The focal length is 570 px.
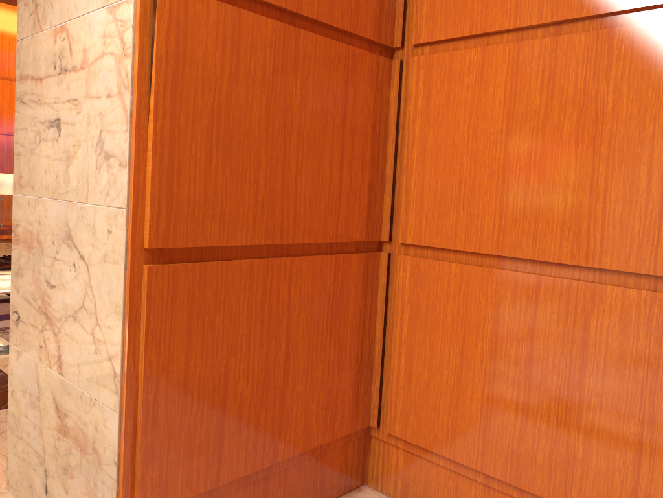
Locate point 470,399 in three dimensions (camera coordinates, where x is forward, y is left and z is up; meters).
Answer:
(2.14, -0.52, -0.64)

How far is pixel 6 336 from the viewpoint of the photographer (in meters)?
4.53

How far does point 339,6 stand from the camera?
2125 mm

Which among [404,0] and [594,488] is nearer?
[594,488]

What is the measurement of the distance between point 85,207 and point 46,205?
1.03 ft

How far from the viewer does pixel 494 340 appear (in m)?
2.07

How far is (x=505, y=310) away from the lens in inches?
80.1

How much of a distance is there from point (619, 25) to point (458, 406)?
1.42 m

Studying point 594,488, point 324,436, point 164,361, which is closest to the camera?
point 164,361

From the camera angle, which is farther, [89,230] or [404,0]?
[404,0]

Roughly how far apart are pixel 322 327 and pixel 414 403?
50cm

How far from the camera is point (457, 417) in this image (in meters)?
2.17

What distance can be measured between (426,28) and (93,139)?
4.32ft

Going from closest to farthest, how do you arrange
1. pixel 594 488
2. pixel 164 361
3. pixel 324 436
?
pixel 164 361
pixel 594 488
pixel 324 436

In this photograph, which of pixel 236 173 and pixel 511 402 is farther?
pixel 511 402

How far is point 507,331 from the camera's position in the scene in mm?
2032

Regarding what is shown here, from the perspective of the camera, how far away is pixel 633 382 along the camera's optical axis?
1.75 metres

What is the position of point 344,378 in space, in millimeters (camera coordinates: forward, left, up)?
(2319, -51, -615)

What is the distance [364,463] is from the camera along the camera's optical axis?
253cm

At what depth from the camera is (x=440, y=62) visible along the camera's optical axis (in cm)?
222

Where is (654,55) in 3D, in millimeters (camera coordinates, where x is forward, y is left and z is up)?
(1709, -961, 507)

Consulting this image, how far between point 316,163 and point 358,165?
235mm

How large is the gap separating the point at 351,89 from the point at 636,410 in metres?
1.45
